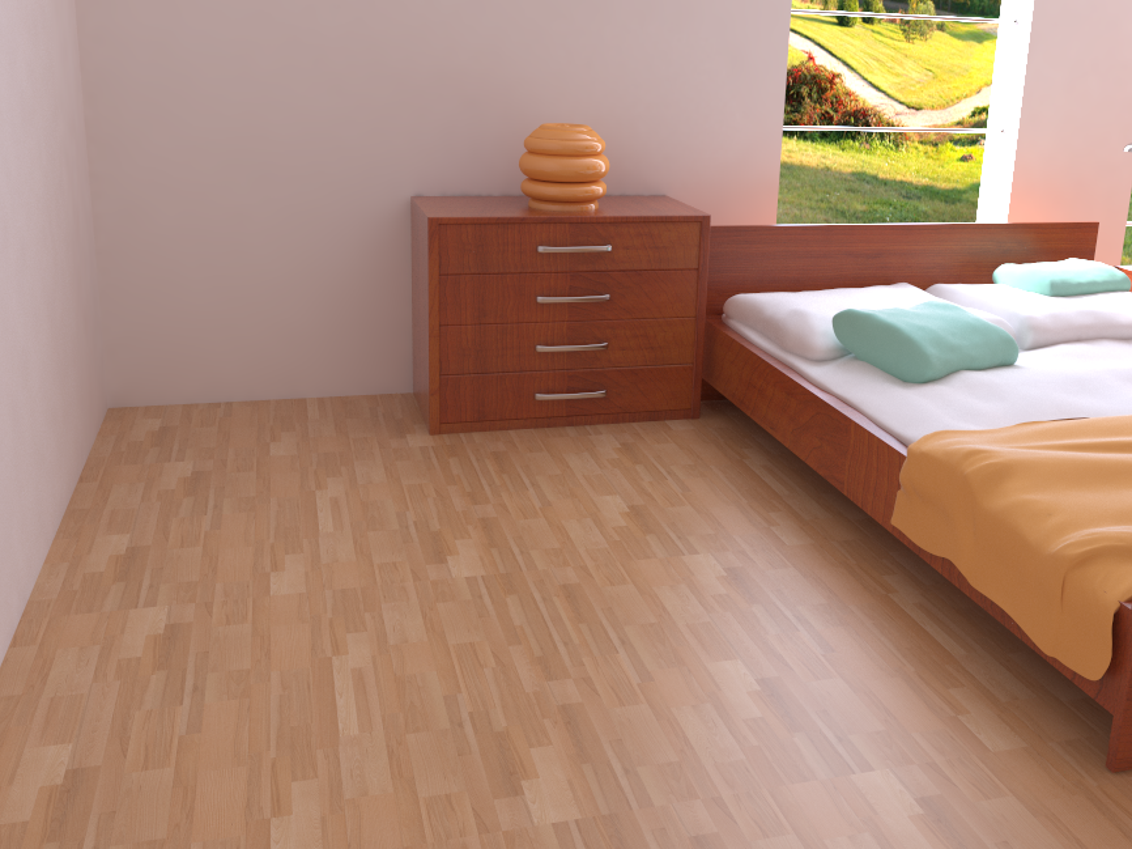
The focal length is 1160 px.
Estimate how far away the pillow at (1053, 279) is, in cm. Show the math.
Endpoints: (992, 277), (1128, 277)
Actual span ~ 43.3 cm
Span in pixels = 1128 - 992 = 136 px
Distance from the camera = focal length * actual span / span in pixels = 1160 * 43.3 / 136 = 369.3 cm
